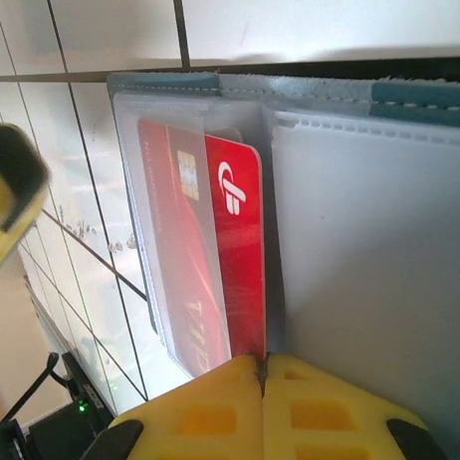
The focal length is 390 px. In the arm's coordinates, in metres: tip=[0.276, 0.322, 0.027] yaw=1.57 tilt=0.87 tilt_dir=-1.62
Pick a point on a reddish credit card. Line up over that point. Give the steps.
Reddish credit card: at (230, 230)
Going straight down, the gripper lands at: (307, 350)
Offset right in the image ≈ -0.006 m
Offset up in the image ≈ 0.037 m
Image right, in the arm's axes = (cos(yaw), sin(yaw)) = (cos(1.57), sin(1.57)) = (0.001, 1.000)
Image up, in the arm's axes = (-sin(yaw), cos(yaw)) = (-1.000, 0.001)
Move = offset right × image right + offset up × image up = -0.006 × (0.001, 1.000) + 0.037 × (-1.000, 0.001) = (-0.037, -0.006) m
Goal = tip + move = (0.276, 0.322) + (-0.037, -0.006) = (0.239, 0.316) m
Length of the move = √((-0.037)² + (-0.006)²) = 0.037 m
Lined up to begin with (within 0.02 m)? 0.037 ≥ 0.02, so no
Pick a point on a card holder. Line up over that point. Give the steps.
Card holder: at (454, 95)
Going straight down, the gripper lands at: (307, 350)
Offset right in the image ≈ 0.029 m
Offset up in the image ≈ 0.064 m
Image right, in the arm's axes = (cos(yaw), sin(yaw)) = (cos(1.57), sin(1.57)) = (0.001, 1.000)
Image up, in the arm's axes = (-sin(yaw), cos(yaw)) = (-1.000, 0.001)
Move = offset right × image right + offset up × image up = 0.029 × (0.001, 1.000) + 0.064 × (-1.000, 0.001) = (-0.064, 0.029) m
Goal = tip + move = (0.276, 0.322) + (-0.064, 0.029) = (0.212, 0.351) m
Length of the move = √((-0.064)² + 0.029²) = 0.070 m
Lined up to begin with (within 0.02 m)? 0.070 ≥ 0.02, so no
